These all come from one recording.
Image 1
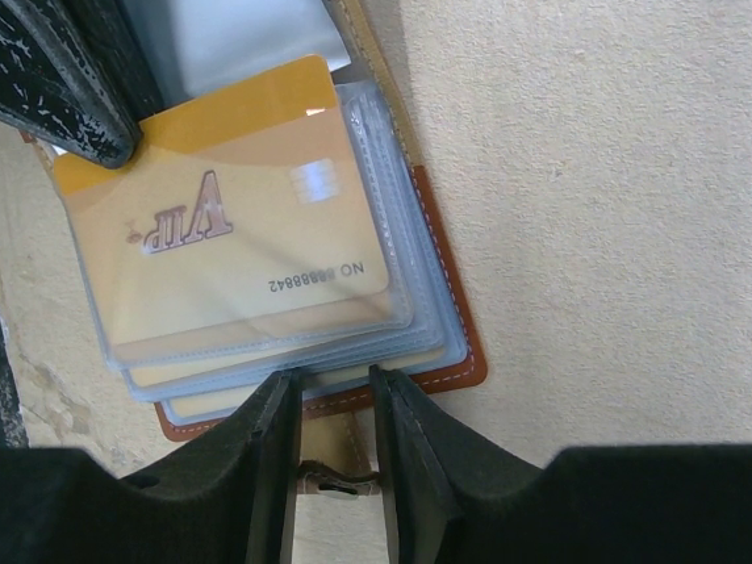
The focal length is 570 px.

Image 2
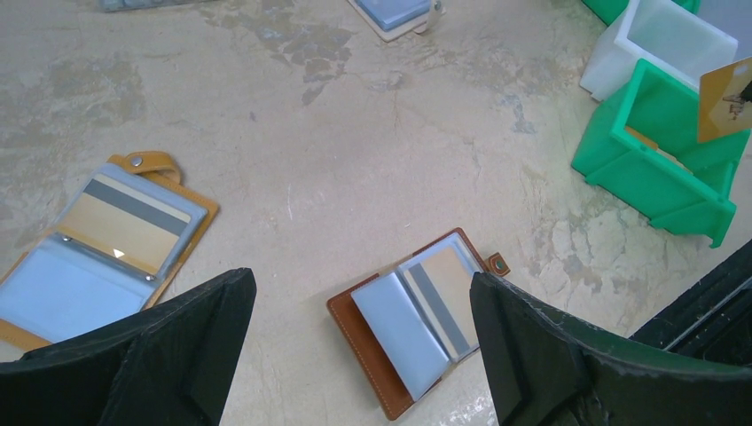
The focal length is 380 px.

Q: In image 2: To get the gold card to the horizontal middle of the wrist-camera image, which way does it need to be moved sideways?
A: Left.
